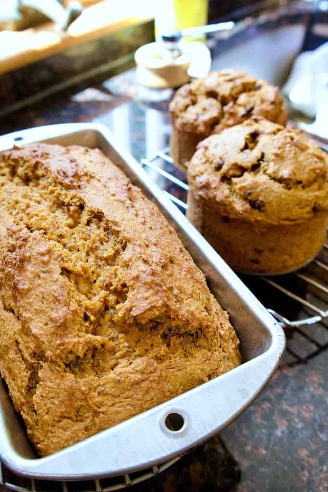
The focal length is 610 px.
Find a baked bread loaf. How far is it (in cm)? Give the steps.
Pixel: (219, 108)
Edge pixels: (172, 129), (277, 87)
Span in pixels = √((277 - 172)² + (129 - 87)²) = 113 px
True span ≈ 9.7 cm
Distance from the camera = focal length · true span / span in pixels = 610 · 9.7 / 113 = 52.4 cm
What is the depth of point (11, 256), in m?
0.372
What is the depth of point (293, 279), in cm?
45.9
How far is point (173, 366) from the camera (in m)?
0.350
